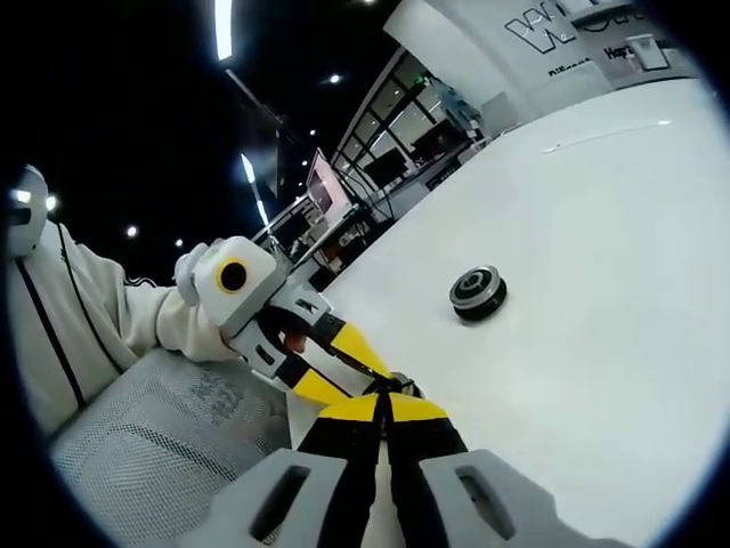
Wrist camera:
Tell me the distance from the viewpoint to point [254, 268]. 153 mm
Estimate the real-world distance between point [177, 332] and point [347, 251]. 3699 mm
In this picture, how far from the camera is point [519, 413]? 85 mm
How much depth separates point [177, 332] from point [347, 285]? 265 mm
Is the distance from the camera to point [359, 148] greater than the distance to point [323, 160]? yes
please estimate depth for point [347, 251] 3894 mm
